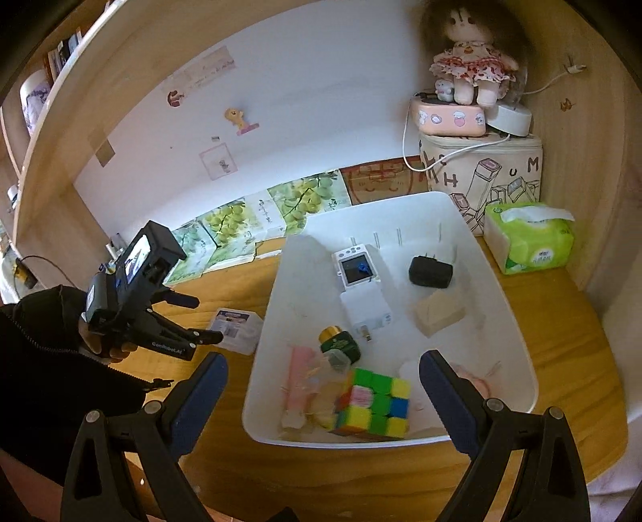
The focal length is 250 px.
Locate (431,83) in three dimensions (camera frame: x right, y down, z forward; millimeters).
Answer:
(183, -338, 288)

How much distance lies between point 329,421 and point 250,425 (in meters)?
0.079

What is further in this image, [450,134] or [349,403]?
[450,134]

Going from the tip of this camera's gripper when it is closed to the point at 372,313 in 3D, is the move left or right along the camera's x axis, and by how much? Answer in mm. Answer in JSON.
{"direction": "right", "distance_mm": 56}

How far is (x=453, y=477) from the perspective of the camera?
15.7 cm

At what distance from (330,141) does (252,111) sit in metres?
0.157

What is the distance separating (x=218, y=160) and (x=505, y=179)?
1.705ft

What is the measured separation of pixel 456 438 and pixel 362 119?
45.1 centimetres

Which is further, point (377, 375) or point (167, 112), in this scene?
point (167, 112)

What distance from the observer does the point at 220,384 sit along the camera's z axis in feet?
0.315

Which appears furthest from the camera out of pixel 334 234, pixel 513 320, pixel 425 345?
pixel 334 234

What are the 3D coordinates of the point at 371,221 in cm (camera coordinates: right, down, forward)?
(7.1, -9.4, 36.2)

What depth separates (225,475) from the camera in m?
0.221

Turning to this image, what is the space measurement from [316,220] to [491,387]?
12.72 inches

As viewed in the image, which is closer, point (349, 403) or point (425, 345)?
point (349, 403)

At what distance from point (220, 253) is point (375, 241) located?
38.6cm

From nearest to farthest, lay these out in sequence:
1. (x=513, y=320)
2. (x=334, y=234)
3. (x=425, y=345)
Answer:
(x=513, y=320) → (x=425, y=345) → (x=334, y=234)

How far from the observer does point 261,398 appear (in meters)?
0.210

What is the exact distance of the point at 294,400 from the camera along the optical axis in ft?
0.797

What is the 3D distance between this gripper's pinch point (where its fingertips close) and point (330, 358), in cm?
12.9

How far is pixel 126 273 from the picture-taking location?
0.193 metres

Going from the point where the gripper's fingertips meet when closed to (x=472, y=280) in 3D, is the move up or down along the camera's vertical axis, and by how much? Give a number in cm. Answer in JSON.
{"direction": "up", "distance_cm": 4.1}

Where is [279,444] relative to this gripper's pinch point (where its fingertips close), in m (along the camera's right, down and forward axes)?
(-0.036, 0.089, 0.032)

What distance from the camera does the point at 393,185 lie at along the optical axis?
453 mm

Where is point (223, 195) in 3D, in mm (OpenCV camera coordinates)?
(-224, -196, 495)

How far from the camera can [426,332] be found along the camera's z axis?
26.5 cm

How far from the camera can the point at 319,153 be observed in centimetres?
41.7
